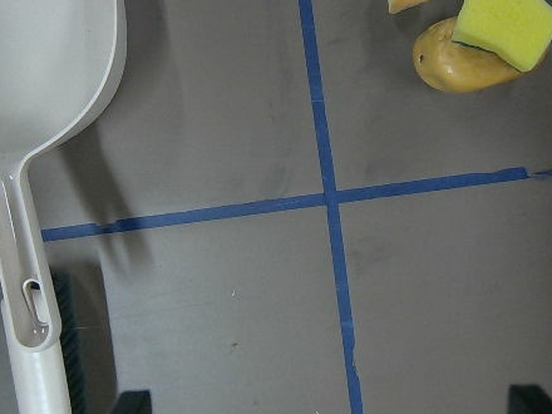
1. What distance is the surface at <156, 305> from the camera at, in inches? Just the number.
18.8
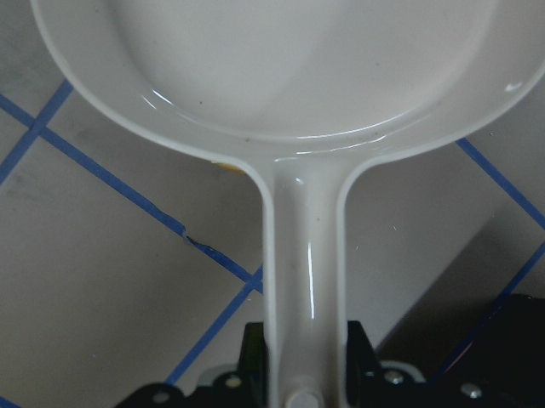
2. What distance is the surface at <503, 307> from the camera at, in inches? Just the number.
16.7
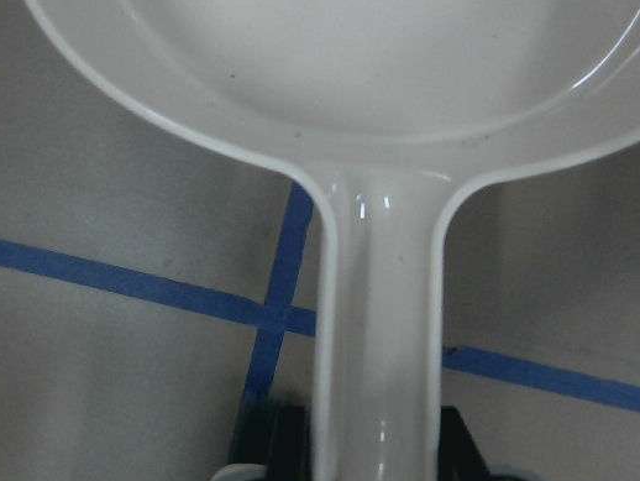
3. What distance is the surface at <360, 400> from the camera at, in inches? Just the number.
5.7
